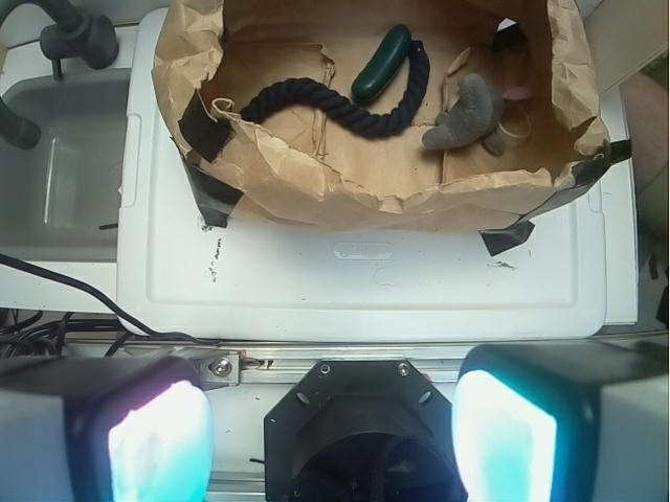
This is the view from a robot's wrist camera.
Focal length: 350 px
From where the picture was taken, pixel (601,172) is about 15.7 cm away.
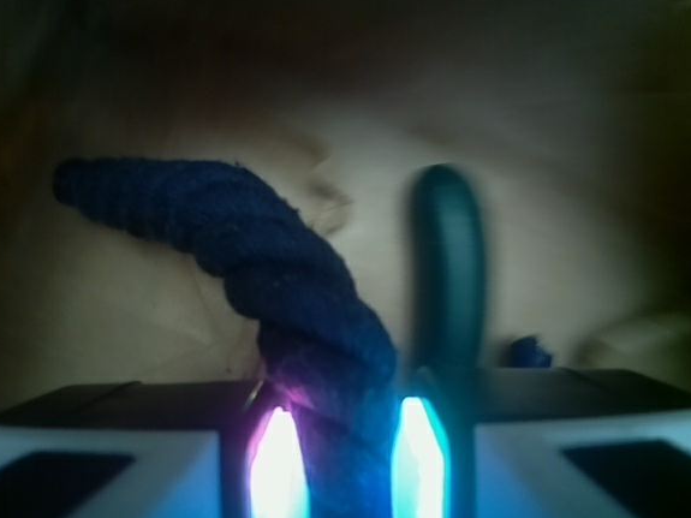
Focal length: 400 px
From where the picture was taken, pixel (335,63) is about 11.6 cm away.
